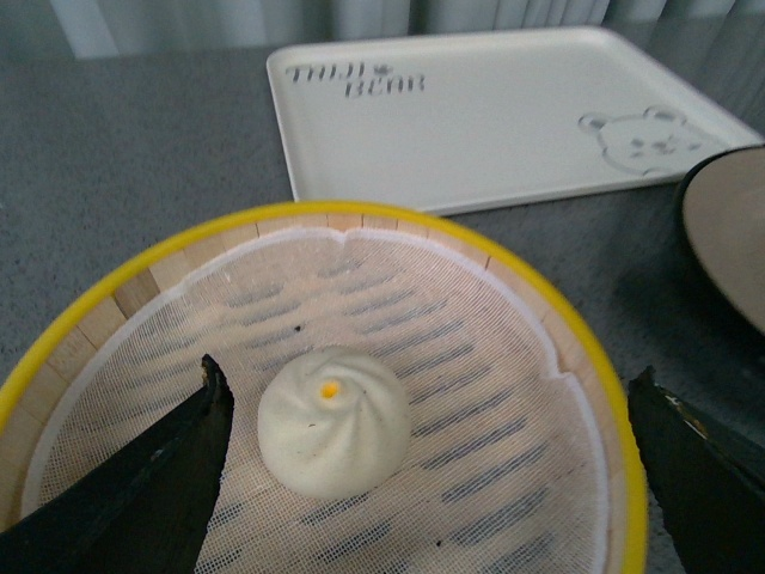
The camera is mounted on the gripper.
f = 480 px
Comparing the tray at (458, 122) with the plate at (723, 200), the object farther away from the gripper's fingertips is the tray.
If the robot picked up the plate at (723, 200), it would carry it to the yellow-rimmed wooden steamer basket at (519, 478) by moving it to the left in the frame.
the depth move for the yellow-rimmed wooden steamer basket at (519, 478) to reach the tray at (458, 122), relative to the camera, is farther
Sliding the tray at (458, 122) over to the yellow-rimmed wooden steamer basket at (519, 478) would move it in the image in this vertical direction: down.
